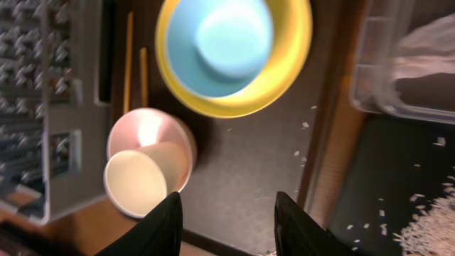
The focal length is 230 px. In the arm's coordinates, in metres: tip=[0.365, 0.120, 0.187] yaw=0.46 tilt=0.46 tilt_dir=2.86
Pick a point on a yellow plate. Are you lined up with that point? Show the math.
Yellow plate: pixel (249, 99)
Spot straight below the gripper: (282, 138)
Gap right in the image: about -0.040 m
Gap up in the image: about 0.045 m
Image right, in the arm's axes = (cos(yaw), sin(yaw)) = (cos(0.46), sin(0.46)) = (0.896, 0.444)
Image up, in the arm's axes = (-sin(yaw), cos(yaw)) = (-0.444, 0.896)
Move = gap right * image right + gap up * image up = -0.040 * (0.896, 0.444) + 0.045 * (-0.444, 0.896) = (-0.056, 0.023) m
Goal = tip + move = (0.365, 0.120) + (-0.056, 0.023) = (0.309, 0.143) m
Length of the move = sqrt((-0.056)^2 + 0.023^2) = 0.061 m
Lined up (within 0.02 m)? 0.061 >= 0.02, so no
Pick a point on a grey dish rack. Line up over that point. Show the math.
Grey dish rack: pixel (54, 111)
Spot straight below the gripper: (282, 138)
Gap right in the image: about -0.268 m
Gap up in the image: about 0.030 m
Image right, in the arm's axes = (cos(yaw), sin(yaw)) = (cos(0.46), sin(0.46)) = (0.896, 0.444)
Image up, in the arm's axes = (-sin(yaw), cos(yaw)) = (-0.444, 0.896)
Move = gap right * image right + gap up * image up = -0.268 * (0.896, 0.444) + 0.030 * (-0.444, 0.896) = (-0.253, -0.092) m
Goal = tip + move = (0.365, 0.120) + (-0.253, -0.092) = (0.112, 0.028) m
Length of the move = sqrt((-0.253)^2 + (-0.092)^2) = 0.269 m
Lined up before the move (within 0.02 m)? 0.269 >= 0.02, so no
